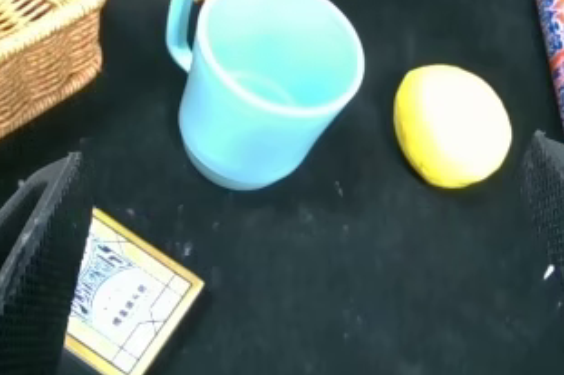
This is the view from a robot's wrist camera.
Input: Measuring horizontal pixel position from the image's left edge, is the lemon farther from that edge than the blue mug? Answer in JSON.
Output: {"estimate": "yes"}
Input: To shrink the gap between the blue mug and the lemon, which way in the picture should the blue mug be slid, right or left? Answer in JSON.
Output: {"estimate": "right"}
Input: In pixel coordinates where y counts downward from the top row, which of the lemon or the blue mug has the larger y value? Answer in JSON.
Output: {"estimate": "the lemon"}
